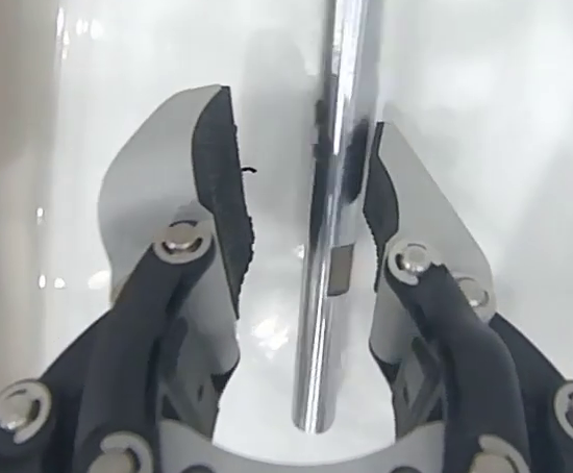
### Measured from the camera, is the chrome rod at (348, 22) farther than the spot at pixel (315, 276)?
No.

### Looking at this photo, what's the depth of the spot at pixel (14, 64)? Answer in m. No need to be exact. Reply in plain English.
The spot at pixel (14, 64) sits about 0.13 m away.

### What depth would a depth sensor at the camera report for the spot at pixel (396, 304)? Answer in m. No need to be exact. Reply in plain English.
Around 0.08 m.

